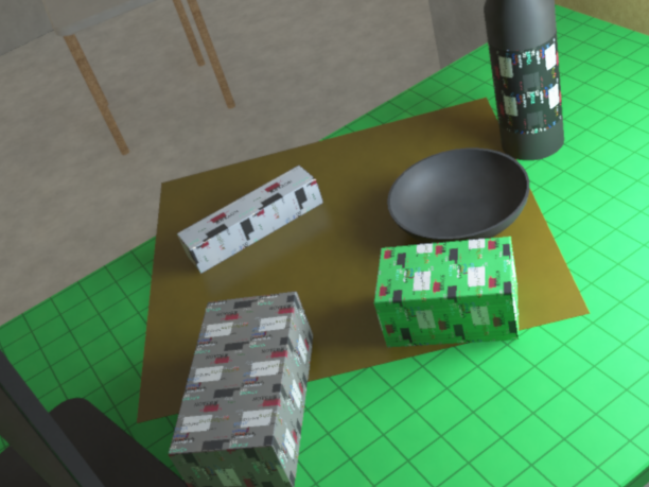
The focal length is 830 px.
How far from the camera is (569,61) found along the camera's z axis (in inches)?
44.78

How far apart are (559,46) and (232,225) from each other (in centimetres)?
54.5

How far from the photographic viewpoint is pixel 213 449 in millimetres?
704

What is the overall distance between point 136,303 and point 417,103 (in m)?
0.472

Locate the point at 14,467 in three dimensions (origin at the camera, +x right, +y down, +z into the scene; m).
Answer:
(-0.305, 0.220, 0.824)

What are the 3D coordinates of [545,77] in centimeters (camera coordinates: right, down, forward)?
(24.7, -18.5, 92.5)

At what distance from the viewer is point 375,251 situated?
942mm

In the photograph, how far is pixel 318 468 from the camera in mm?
745

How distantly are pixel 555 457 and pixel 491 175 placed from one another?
1.229 ft

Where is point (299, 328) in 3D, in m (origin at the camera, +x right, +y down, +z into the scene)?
(-0.025, 0.084, 0.820)

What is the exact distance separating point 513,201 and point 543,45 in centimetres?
17.2

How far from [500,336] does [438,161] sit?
10.46 inches

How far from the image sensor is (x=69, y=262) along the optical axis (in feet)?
7.715

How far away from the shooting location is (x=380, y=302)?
2.584 ft

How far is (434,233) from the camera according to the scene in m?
0.934

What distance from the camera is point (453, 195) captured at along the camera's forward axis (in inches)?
38.40

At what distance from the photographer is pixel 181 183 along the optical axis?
45.22 inches
